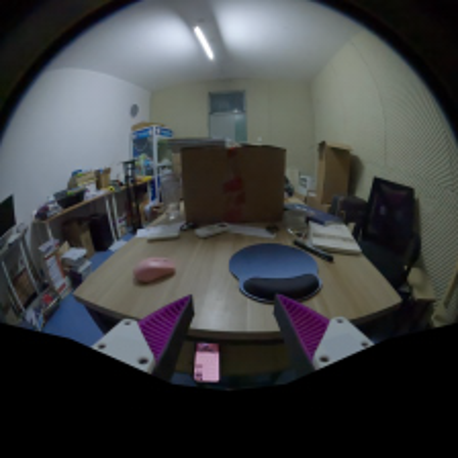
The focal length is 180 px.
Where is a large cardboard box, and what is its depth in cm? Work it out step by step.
Pixel: (219, 182)
Endpoints: (182, 185), (283, 185)
Size in the image = 283 − 182 = 101 px
Physical size ≈ 40.5 cm
Depth = focal length × physical size ÷ size in the image = 180 × 40.5 ÷ 101 = 72.2 cm
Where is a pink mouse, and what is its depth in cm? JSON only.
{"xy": [150, 268], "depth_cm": 38.0}
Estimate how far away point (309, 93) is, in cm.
296.4
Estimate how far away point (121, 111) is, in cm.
248.7
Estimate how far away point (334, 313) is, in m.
0.264
